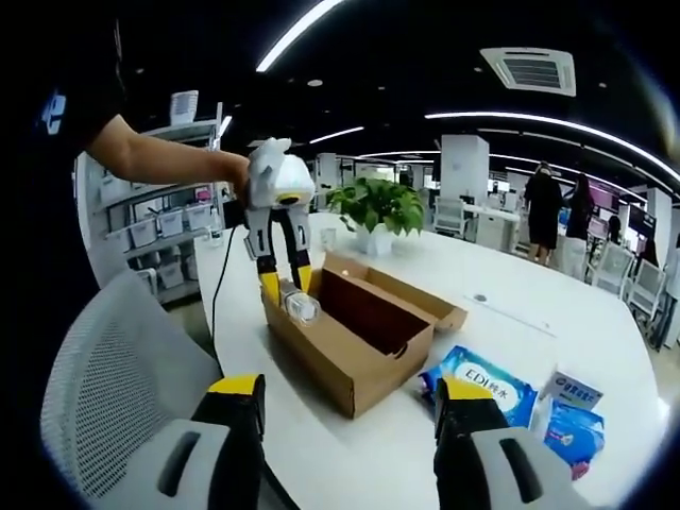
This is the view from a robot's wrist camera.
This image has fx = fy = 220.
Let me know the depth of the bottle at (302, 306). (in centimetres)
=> Approx. 23.8 cm
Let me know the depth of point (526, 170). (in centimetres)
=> Approx. 429.2 cm
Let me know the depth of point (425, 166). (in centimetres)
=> Approx. 532.9 cm
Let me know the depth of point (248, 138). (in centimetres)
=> Approx. 470.8 cm
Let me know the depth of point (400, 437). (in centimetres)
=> Approx. 22.4 cm
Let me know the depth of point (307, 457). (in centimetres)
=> Approx. 19.8 cm
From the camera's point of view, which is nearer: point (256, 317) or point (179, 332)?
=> Point (179, 332)
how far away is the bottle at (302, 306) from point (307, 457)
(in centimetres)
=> Approx. 18.8 cm
